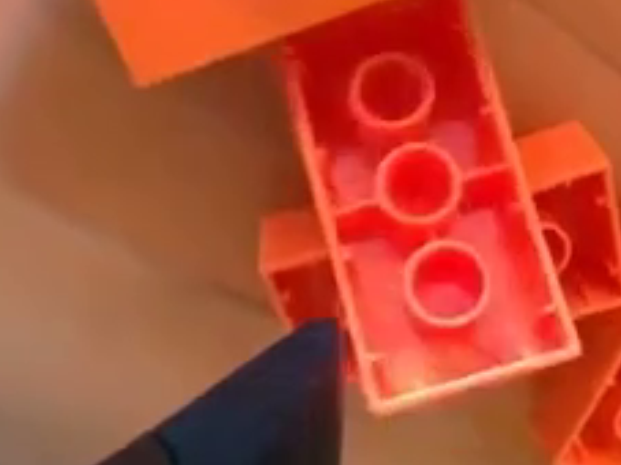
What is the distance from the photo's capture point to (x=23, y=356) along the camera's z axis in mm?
194

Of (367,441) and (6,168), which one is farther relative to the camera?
(367,441)

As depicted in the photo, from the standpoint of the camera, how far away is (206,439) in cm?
7.6

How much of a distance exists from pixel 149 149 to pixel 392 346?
0.07 metres

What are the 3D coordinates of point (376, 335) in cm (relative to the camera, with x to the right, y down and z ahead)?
(1.1, 1.6, 13.6)

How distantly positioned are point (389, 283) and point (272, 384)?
5.3 centimetres

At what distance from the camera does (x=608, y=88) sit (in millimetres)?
172

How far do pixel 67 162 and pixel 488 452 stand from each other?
0.12 metres

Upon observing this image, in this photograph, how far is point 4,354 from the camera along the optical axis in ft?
0.63

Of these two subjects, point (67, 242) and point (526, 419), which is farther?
point (526, 419)

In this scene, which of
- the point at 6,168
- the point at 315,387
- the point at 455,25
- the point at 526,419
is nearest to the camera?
the point at 315,387

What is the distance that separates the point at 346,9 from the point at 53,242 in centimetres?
8.6

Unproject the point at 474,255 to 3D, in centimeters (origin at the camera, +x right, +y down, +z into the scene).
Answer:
(2.5, 0.3, 13.4)

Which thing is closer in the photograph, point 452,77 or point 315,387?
point 315,387

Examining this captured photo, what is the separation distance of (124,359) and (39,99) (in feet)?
0.20

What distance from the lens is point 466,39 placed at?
13.4cm

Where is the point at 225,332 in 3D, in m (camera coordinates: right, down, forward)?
(-0.017, 0.021, 0.195)

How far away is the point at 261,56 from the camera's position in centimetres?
16.3

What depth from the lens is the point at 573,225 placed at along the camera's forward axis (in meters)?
0.16

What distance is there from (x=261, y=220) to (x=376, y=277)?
4.8 centimetres

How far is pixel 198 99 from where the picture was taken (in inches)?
6.60

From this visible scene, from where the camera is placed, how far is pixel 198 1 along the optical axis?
0.401 ft

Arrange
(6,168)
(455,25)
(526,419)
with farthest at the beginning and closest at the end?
(526,419)
(6,168)
(455,25)
